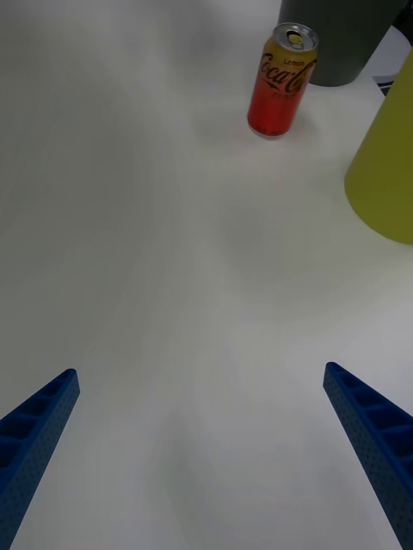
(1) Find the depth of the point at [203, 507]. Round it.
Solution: 28 centimeters.
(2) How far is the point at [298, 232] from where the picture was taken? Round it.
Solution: 43 centimeters.
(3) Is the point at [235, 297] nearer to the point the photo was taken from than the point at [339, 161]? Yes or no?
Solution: Yes.
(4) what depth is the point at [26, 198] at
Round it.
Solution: 40 centimeters.
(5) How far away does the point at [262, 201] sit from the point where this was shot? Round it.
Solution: 44 centimeters.
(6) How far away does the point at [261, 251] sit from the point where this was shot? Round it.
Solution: 41 centimeters.
